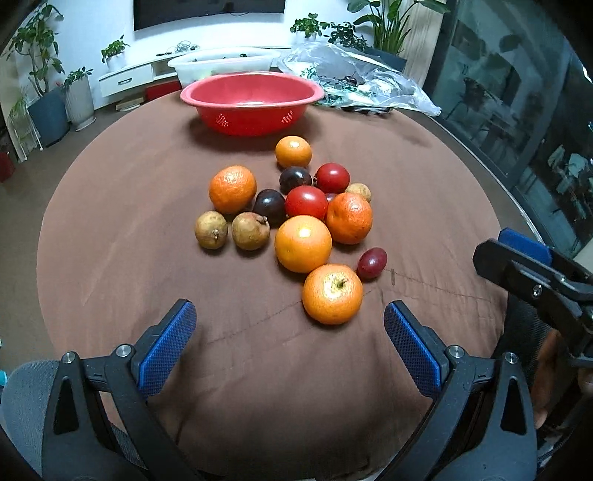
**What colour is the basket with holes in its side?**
Bright red

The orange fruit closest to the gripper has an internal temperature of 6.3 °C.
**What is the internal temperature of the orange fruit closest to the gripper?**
6.3 °C

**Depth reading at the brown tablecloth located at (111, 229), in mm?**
165 mm

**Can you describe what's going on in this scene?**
A gripper with blue pads reaches over a round, brown-covered table with a cluster of fruit in the middle, including orange citrus, red and dark round fruit and small brownish ones. Behind the fruit are a basket, a pale container and some crumpled plastic. The room beyond has potted plants, a low white cabinet and a dark screen on the wall.

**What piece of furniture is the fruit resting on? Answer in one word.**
Table

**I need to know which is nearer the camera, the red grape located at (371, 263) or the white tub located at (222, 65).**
the red grape

